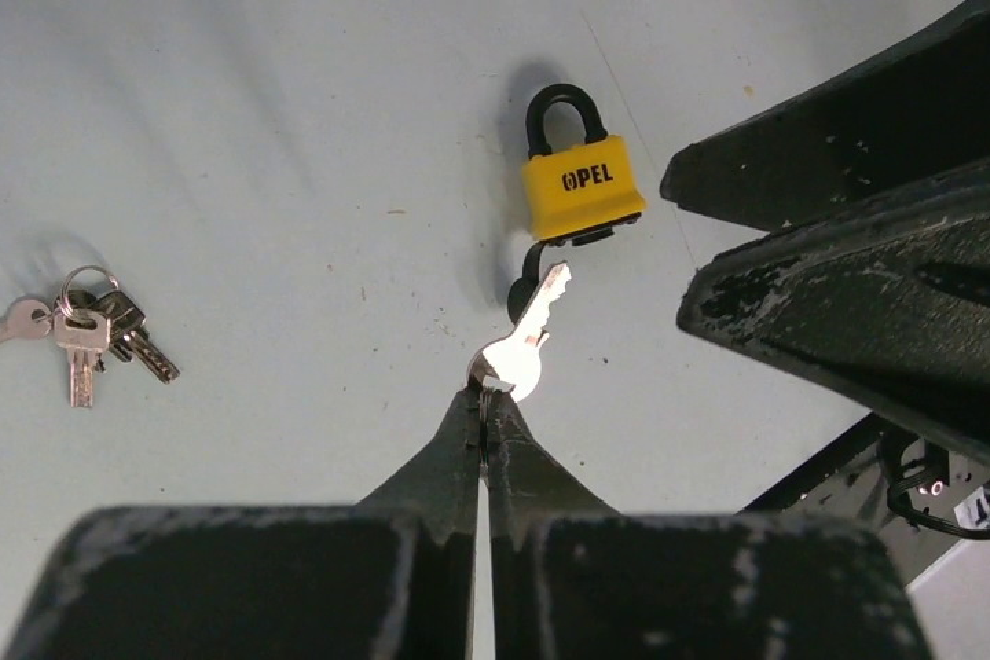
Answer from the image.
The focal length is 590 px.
Q1. Were the photo printed and hung upside down on a wall, which of the small silver key @ column 508, row 363 or the yellow padlock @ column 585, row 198 would be seen nearer the ceiling?
A1. The small silver key.

Q2. If this image were a map with north pointing down, which of the yellow padlock or the small silver key @ column 508, row 363 would lie further north?
A2. The small silver key.

